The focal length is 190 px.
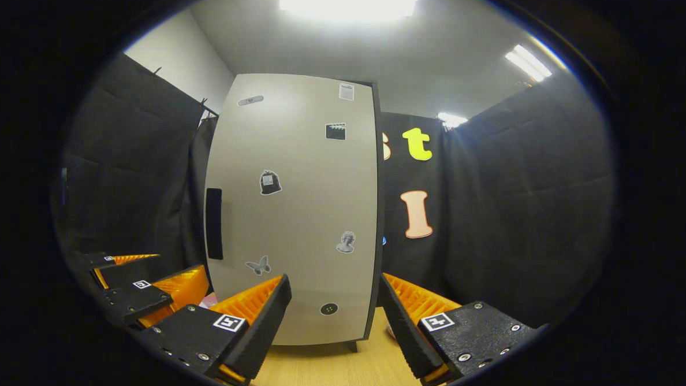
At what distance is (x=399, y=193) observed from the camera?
106.5 cm

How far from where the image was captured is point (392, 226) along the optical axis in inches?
38.82

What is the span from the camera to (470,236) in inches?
32.63

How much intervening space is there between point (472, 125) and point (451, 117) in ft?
1.48

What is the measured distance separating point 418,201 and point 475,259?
527 millimetres

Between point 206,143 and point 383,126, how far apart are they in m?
1.19

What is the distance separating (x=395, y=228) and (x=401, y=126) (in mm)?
854

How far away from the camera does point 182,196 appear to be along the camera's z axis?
0.70 meters

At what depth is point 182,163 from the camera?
72.2 centimetres

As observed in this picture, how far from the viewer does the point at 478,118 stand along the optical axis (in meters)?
0.87

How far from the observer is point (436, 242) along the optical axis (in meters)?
0.95

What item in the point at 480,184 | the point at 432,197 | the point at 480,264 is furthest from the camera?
the point at 432,197

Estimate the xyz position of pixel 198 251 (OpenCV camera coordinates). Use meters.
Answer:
(-0.703, 0.327, 0.656)

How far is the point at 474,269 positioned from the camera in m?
0.73

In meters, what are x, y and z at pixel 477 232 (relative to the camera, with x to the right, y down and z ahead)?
(0.746, 0.242, 0.795)

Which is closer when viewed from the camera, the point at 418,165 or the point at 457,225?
the point at 457,225

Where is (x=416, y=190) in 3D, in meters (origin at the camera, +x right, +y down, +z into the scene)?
(0.451, -0.015, 1.077)

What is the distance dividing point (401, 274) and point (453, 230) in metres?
0.42

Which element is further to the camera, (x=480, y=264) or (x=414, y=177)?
(x=414, y=177)

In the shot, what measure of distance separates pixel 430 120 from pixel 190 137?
1.78 m

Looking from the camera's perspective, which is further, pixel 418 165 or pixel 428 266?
pixel 418 165

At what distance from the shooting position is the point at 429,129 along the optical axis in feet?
4.19

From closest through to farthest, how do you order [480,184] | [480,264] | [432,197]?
[480,264] < [480,184] < [432,197]
